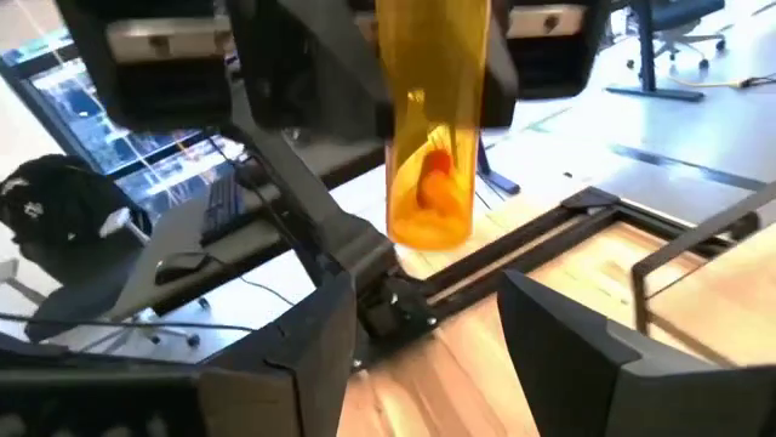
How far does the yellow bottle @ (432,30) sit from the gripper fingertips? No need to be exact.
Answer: The gap is 0.06 metres.
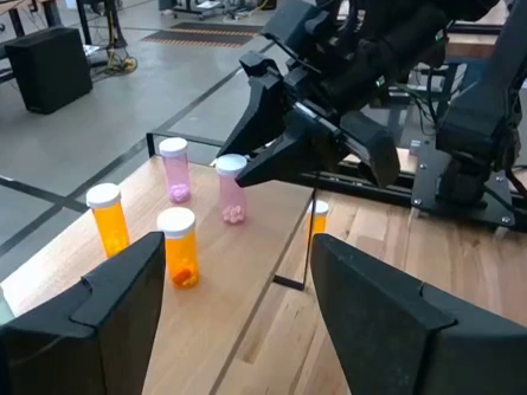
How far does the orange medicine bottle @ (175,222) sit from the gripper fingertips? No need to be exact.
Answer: The gap is 0.16 metres.
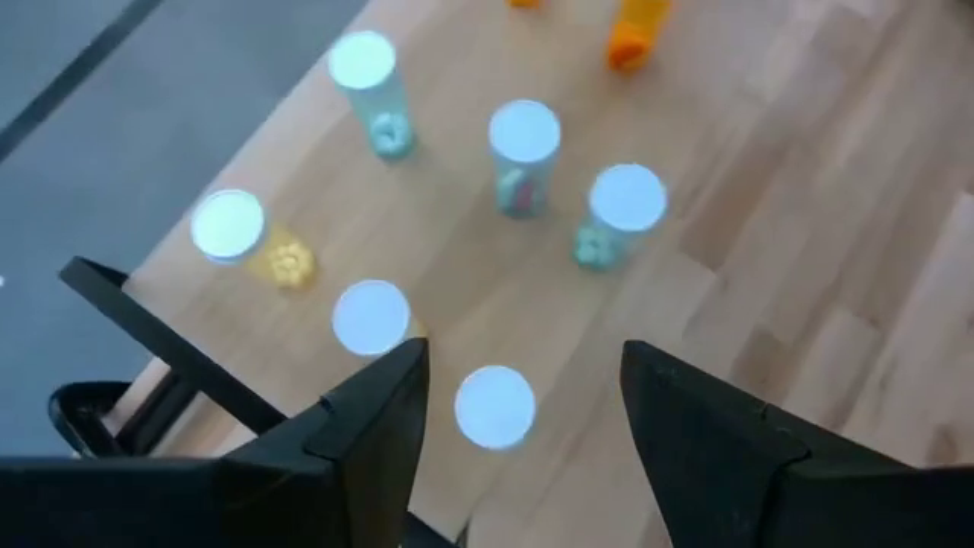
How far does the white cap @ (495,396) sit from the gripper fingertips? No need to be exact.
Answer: The gap is 0.06 metres.
